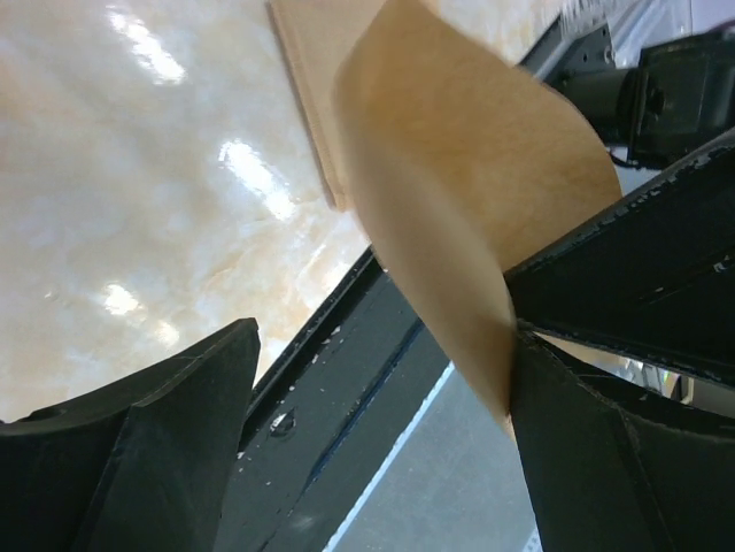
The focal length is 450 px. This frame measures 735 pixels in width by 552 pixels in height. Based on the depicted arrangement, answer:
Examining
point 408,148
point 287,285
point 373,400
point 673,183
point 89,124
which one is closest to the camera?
point 673,183

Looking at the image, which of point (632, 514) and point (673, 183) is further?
point (673, 183)

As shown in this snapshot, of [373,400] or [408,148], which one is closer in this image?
[408,148]

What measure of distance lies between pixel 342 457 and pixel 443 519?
170 mm

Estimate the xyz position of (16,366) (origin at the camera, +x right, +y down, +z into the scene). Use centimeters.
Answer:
(-14.8, 3.7, 18.4)

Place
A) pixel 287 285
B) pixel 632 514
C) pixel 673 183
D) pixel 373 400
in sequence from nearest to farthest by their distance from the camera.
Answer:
pixel 632 514 < pixel 673 183 < pixel 287 285 < pixel 373 400

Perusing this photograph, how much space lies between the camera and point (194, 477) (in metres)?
0.101

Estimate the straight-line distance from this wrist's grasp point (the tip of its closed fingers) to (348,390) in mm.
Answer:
172

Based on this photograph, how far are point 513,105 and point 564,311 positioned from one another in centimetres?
6.0

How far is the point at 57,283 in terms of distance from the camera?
0.613 feet

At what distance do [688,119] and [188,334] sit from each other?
33.4cm

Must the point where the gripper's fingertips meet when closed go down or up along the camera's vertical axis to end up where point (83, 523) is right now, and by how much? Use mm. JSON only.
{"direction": "down", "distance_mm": 18}

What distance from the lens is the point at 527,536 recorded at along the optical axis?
1.843ft

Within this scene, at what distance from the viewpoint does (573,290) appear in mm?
121

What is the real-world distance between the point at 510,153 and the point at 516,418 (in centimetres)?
7.7

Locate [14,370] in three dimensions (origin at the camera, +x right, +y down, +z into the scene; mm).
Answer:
(-149, 39, 184)

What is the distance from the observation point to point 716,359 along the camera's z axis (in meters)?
0.105

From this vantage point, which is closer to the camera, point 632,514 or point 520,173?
point 632,514

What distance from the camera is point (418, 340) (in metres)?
0.342

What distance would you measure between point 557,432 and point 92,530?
91 millimetres

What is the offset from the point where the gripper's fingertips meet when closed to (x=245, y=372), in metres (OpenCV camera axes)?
(-0.040, 0.010, -0.013)

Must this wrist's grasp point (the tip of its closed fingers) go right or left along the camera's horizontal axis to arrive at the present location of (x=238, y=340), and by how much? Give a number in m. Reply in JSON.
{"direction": "left", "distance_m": 0.040}

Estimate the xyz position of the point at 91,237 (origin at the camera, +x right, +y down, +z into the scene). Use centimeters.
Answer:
(-12.1, -1.7, 19.1)

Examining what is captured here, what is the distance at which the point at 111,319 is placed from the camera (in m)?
0.204

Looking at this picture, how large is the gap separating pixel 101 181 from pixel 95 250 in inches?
1.18

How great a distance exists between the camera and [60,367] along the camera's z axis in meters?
0.194

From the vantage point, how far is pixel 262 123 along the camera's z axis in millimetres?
230
